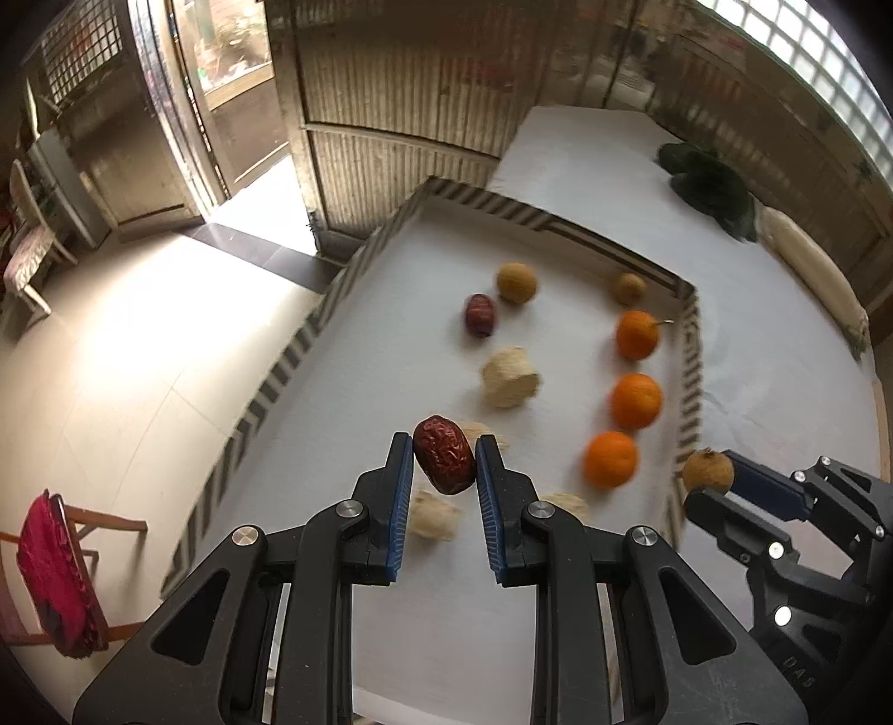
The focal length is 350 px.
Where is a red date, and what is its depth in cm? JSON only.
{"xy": [441, 449], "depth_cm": 11.4}
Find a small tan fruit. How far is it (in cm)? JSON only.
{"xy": [711, 469], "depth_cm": 10.5}
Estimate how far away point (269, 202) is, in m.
1.422
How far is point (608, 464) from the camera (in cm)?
15.7
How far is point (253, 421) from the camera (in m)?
0.151
